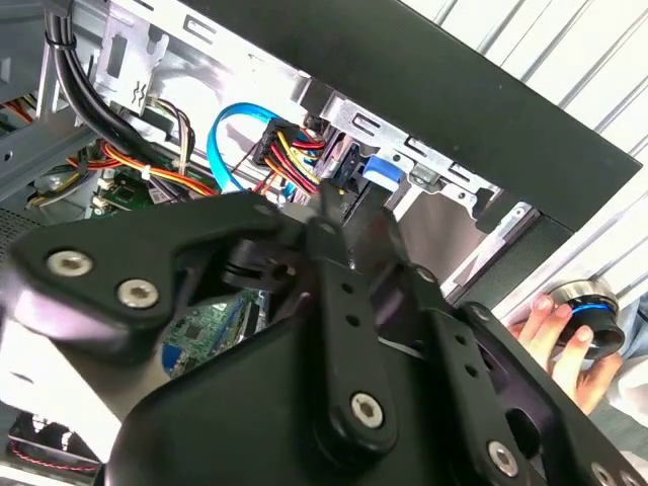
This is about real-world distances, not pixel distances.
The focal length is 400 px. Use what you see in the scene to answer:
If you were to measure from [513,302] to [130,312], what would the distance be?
431mm

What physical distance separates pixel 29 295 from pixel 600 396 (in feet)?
1.673

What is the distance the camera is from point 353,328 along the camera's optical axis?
0.267 feet

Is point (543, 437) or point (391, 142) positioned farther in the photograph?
point (391, 142)

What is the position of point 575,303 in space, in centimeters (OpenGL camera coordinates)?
(24.7, -6.1, -38.9)

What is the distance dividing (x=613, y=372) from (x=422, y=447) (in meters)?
0.438

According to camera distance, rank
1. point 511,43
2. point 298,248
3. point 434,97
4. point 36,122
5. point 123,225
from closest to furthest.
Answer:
point 123,225 < point 298,248 < point 434,97 < point 36,122 < point 511,43

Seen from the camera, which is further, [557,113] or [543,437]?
[557,113]

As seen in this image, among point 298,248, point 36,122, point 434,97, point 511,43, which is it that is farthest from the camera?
point 511,43

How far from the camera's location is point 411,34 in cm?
13.5

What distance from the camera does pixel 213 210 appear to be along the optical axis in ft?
0.329

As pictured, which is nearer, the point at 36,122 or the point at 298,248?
the point at 298,248

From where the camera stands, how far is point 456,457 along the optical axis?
6.9 centimetres

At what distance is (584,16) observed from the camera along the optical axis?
281 mm

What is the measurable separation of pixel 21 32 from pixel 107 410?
0.283 meters

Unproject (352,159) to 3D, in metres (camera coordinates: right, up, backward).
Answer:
(0.014, 0.038, -0.185)

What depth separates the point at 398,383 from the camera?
0.273ft

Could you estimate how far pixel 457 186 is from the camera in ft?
0.585

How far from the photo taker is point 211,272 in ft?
0.334

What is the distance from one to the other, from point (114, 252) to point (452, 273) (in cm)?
16.1

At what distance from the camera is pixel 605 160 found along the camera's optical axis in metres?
0.154

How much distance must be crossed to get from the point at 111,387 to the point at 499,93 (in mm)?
147

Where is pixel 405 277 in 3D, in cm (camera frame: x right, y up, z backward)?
(2.5, -1.1, -12.1)
